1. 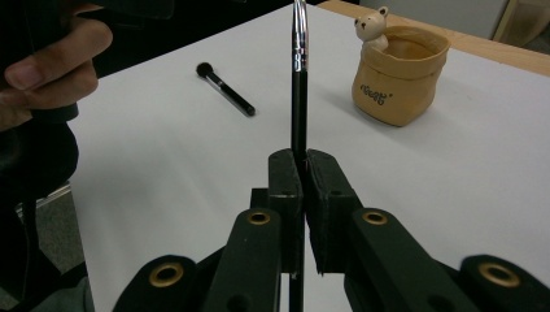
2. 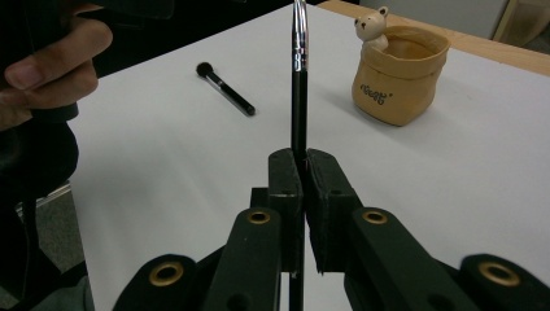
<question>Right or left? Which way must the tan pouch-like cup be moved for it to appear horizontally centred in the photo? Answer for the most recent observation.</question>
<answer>left</answer>
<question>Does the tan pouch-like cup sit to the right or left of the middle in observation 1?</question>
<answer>right</answer>
